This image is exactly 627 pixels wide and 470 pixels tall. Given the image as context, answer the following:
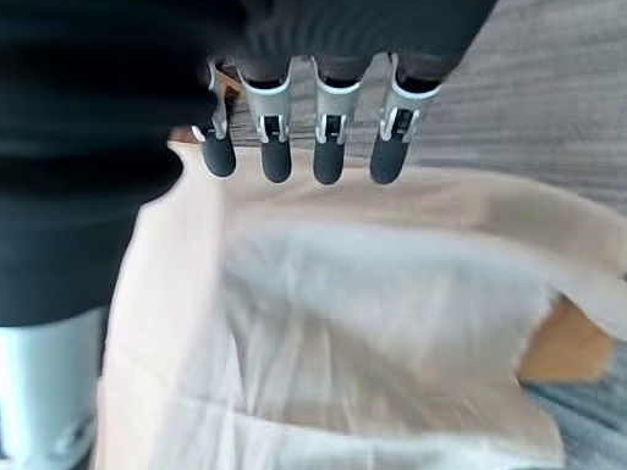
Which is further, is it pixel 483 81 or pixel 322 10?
pixel 483 81

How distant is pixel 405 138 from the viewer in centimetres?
13.8

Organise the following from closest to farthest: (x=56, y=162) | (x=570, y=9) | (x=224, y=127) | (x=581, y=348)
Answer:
1. (x=56, y=162)
2. (x=224, y=127)
3. (x=581, y=348)
4. (x=570, y=9)

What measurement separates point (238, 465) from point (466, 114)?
2.062 ft

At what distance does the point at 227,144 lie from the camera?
14.8 cm

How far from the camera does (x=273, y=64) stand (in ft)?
0.346

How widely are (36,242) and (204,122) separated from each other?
35 millimetres

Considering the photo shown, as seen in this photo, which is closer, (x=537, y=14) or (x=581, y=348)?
(x=581, y=348)

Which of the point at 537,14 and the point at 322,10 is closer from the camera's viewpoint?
the point at 322,10

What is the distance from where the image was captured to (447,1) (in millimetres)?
72

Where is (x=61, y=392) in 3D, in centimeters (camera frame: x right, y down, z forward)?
(-4.4, 2.8, 6.4)

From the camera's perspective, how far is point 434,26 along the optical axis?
77 mm

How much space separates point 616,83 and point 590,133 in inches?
2.65

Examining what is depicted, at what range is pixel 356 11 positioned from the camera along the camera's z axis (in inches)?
2.78

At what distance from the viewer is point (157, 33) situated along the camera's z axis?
55 mm

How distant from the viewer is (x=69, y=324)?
6.2 centimetres

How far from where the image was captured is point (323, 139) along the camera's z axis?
0.524ft

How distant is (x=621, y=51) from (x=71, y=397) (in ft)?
2.248

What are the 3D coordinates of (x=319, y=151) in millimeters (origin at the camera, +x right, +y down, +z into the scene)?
(2, -36, 166)

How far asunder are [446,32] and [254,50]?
0.124ft

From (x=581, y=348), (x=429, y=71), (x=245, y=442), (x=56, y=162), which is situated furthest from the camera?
(x=581, y=348)

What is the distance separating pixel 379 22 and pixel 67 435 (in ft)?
0.316

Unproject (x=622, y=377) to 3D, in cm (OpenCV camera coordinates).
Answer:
(34.8, 16.2, 45.9)
